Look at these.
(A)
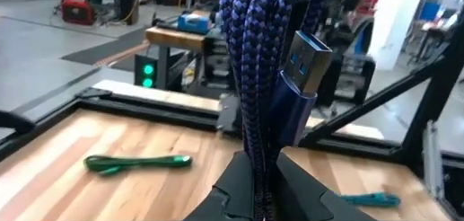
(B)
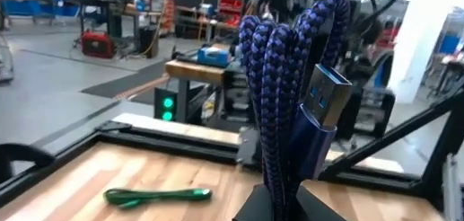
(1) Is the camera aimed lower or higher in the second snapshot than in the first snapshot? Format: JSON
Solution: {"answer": "higher"}
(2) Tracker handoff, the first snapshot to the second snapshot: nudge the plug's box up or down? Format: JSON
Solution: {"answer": "down"}
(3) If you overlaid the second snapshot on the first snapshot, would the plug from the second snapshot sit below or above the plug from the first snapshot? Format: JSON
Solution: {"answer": "below"}
